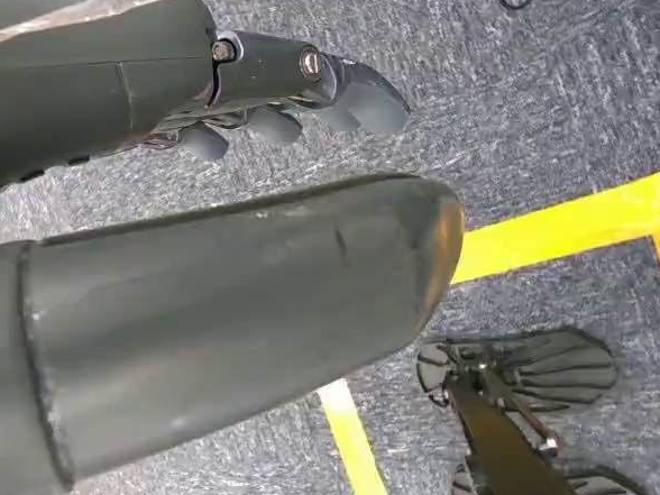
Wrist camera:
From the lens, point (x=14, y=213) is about 111.4cm away.
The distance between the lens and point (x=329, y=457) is 83.5cm.
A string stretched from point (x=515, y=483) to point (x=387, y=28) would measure 52.7cm.
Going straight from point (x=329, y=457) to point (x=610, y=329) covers 48.9cm.
